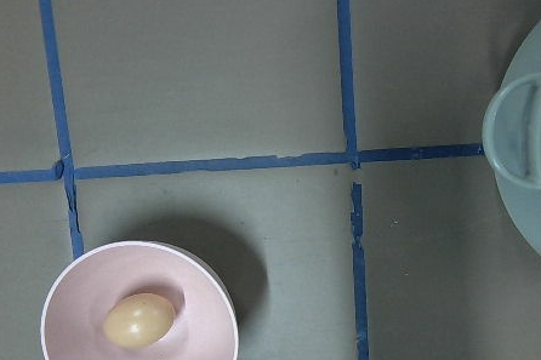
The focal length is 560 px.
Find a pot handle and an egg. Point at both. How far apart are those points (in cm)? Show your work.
Pot handle: pixel (506, 138), depth ≈ 37.3 cm
Egg: pixel (140, 320), depth ≈ 45.0 cm
Offset across the image ≈ 29.8 cm
Depth offset = 45.0 - 37.3 = 7.7 cm
Total distance = √(offset across the image² + depth offset²) = √(29.8² + 7.7²) = 30.8 cm
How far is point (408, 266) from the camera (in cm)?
47.9
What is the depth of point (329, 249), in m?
0.479
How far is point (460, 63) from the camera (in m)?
0.451
